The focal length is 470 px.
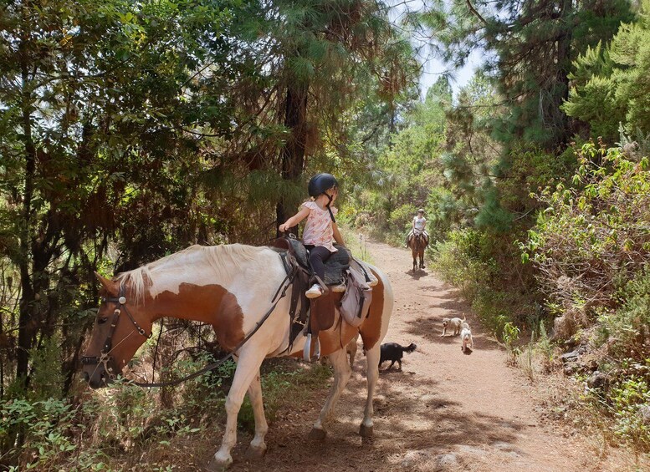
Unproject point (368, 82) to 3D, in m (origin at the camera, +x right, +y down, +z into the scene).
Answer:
(0.60, -2.13, 6.56)

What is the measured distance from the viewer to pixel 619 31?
6.99m

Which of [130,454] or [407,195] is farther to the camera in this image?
[407,195]

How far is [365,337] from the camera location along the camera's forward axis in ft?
16.8

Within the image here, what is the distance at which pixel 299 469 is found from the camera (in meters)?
4.11

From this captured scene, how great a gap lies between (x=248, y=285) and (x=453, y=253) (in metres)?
11.3

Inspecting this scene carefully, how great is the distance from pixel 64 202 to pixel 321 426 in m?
3.53

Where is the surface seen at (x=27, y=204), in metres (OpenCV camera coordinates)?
(-3.22, -0.34, 5.12)

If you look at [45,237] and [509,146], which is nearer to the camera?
[45,237]

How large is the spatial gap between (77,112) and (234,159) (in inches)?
76.6

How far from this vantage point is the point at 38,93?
4945 millimetres

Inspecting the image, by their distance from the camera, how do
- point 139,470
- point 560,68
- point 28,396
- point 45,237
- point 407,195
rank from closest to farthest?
point 139,470, point 28,396, point 45,237, point 560,68, point 407,195

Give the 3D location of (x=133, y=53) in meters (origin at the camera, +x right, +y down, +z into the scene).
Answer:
(-2.01, -1.92, 4.97)

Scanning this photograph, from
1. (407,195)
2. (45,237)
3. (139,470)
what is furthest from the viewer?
(407,195)

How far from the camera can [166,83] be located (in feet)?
18.1

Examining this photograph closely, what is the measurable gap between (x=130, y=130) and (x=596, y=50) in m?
7.37

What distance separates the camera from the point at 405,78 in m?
7.14

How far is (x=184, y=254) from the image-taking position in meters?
3.96

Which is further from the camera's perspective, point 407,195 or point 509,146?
point 407,195

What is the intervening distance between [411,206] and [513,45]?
47.3 feet

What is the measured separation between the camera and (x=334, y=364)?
507 cm

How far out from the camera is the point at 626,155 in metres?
6.51

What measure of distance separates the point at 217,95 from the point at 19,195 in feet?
8.46
